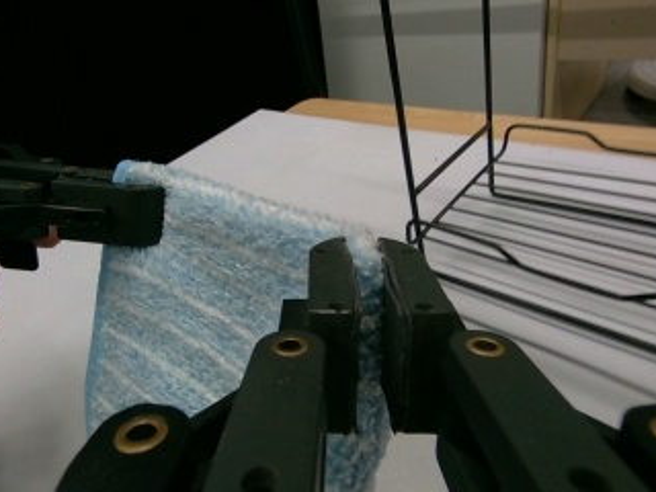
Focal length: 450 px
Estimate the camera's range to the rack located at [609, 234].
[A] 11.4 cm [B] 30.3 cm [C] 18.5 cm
[B]

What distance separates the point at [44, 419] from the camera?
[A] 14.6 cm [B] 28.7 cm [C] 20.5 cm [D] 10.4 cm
[B]

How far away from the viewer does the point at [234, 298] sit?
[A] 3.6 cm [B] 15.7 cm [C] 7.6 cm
[B]

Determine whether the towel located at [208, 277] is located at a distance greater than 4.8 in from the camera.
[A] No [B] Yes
[B]

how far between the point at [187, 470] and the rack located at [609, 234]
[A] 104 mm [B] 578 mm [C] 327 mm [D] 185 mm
[C]

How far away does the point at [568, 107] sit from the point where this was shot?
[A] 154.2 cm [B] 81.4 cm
[A]

